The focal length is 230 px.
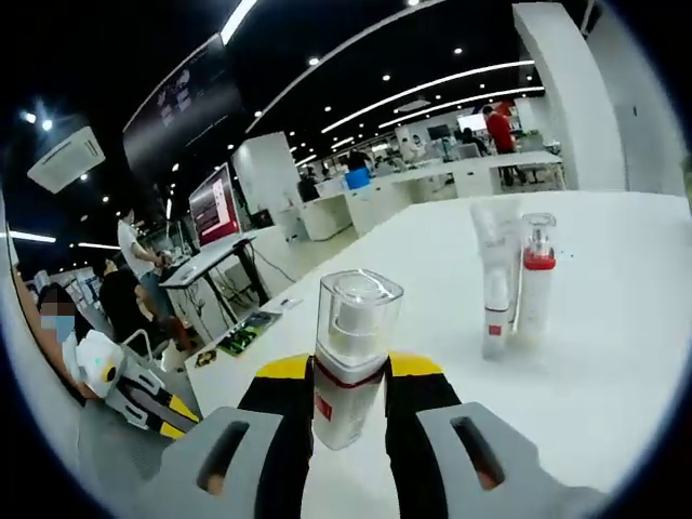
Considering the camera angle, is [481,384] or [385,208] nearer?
[481,384]

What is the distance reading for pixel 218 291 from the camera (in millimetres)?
1560

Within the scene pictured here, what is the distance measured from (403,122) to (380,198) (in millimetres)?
3887

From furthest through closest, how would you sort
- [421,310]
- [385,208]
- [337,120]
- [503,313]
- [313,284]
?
[337,120] > [385,208] > [313,284] > [421,310] > [503,313]

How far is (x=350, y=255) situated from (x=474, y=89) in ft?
21.546

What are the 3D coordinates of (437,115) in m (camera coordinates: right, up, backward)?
(2.411, 3.793, -5.009)

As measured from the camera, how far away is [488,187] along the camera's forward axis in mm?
1882

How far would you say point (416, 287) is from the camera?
45.4cm

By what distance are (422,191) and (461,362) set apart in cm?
340.9

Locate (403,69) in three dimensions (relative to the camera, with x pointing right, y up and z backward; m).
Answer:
(1.062, 3.546, -3.205)

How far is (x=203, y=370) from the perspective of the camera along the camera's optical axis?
1.246 feet

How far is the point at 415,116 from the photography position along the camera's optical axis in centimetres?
509.8

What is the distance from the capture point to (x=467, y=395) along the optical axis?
20.1 cm

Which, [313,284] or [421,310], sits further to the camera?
[313,284]

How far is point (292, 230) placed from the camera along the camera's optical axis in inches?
192.28

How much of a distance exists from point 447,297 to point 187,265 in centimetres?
79.4

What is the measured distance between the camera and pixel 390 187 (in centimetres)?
272.1
